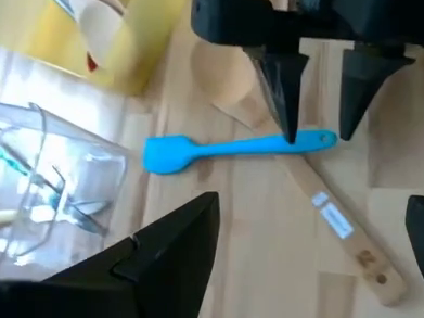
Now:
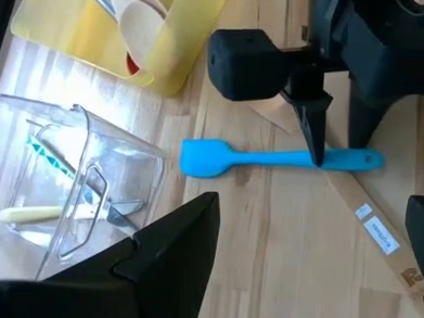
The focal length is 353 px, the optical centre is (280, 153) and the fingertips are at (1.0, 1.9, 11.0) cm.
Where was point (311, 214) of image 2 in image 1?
[270, 203]
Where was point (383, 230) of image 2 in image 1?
[338, 215]
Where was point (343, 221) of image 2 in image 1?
[301, 209]
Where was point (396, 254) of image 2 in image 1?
[351, 238]
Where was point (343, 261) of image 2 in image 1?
[302, 247]
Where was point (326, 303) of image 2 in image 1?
[287, 289]
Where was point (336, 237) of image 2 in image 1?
[295, 224]
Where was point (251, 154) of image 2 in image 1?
[212, 146]
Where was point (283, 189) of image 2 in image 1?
[244, 181]
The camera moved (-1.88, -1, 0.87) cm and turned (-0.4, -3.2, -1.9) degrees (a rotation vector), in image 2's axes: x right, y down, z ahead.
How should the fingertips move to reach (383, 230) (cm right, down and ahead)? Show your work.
Same point in image 1: (338, 215)
Lens distortion: small
With the camera's turn undone = (338, 215) rotated by (0.4, 3.2, 1.9) degrees = (356, 215)
Parallax in x = 356 - 383 = -27 px
Pixels from centre = 356 - 280 = 76 px
Depth = (focal length × move right - pixels from centre × move ahead) / parallax = (353 × (-1.88) - 76 × 0.87) / (-27) = (-663.64 - 66.12) / (-27) = -729.76 / (-27) = 27.0 cm
Right of the camera = (x - centre x) × depth / focal length = (383 - 280) × 27.0 / 353 = 7.9 cm
Down from the camera = (y - centre y) × depth / focal length = (230 - 153) × 27.0 / 353 = 5.9 cm
From the fingertips = (right, down, depth) - fingertips = (7.9, 5.9, 27.0) - (1.0, 1.9, 11.0) = (6.9, 4.0, 16.0) cm
Between the fingers? no
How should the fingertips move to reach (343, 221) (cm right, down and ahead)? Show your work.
Same point in image 1: (301, 209)
Lens distortion: small
With the camera's turn undone = (301, 209) rotated by (0.4, 3.2, 1.9) degrees = (319, 208)
Parallax in x = 319 - 343 = -24 px
Pixels from centre = 319 - 280 = 39 px
Depth = (focal length × move right - pixels from centre × move ahead) / parallax = (353 × (-1.88) - 39 × 0.87) / (-24) = (-663.64 - 33.93) / (-24) = -697.57 / (-24) = 29.1 cm
Right of the camera = (x - centre x) × depth / focal length = (343 - 280) × 29.1 / 353 = 5.2 cm
Down from the camera = (y - centre y) × depth / focal length = (221 - 153) × 29.1 / 353 = 5.6 cm
From the fingertips = (right, down, depth) - fingertips = (5.2, 5.6, 29.1) - (1.0, 1.9, 11.0) = (4.2, 3.7, 18.1) cm
Between the fingers? no
